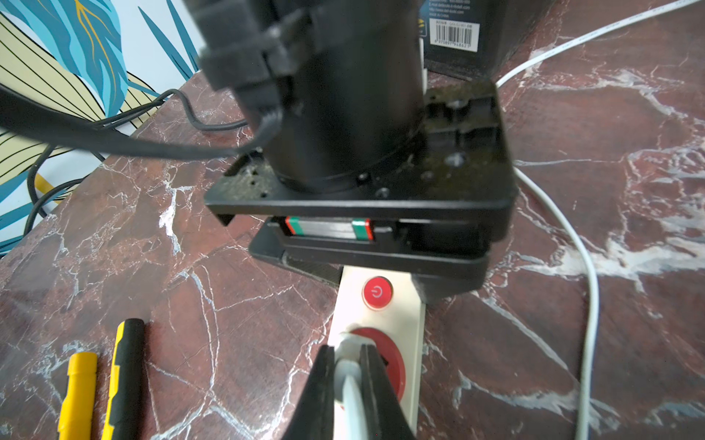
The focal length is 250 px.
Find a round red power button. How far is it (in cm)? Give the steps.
Pixel: (377, 292)
Edges: (363, 299), (392, 286)
Apparent size = √((392 - 363)² + (299 - 286)²) = 32 px
Real size ≈ 1.7 cm
Depth = focal length × real size / apparent size = 250 × 1.7 / 32 = 13.3 cm
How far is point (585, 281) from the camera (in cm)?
13.2
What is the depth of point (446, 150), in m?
0.07
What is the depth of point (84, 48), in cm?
35.6
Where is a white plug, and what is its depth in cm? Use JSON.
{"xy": [346, 345], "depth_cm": 10.0}
